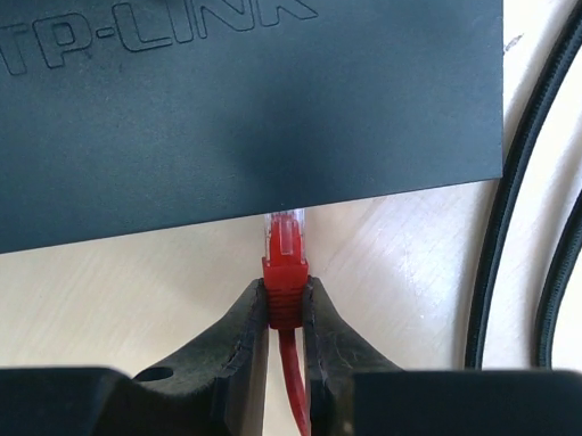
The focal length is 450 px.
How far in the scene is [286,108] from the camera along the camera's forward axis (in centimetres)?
10.9

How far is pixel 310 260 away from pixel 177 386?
9.1 centimetres

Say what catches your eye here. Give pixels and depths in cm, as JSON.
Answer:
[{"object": "black switch", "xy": [221, 92], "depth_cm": 10.8}, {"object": "red plug", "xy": [286, 254], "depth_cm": 13.3}]

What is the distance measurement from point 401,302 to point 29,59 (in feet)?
0.428

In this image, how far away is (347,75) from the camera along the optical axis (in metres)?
0.106

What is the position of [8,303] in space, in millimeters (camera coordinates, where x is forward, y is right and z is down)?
(167, -105, 32)

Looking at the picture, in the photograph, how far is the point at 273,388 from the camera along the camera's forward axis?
6.90 inches

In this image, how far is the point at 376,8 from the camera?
0.329 feet

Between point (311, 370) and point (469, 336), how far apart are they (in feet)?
0.339

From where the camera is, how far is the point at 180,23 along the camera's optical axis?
102mm

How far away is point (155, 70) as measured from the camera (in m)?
0.106

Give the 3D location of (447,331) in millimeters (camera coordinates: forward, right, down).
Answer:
(161, 57, 42)

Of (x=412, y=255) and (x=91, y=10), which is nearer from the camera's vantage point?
(x=91, y=10)

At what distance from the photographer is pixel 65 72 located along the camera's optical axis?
0.107m

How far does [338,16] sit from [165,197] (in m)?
0.061

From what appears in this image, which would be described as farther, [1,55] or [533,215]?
[533,215]

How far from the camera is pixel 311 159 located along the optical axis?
0.373 ft
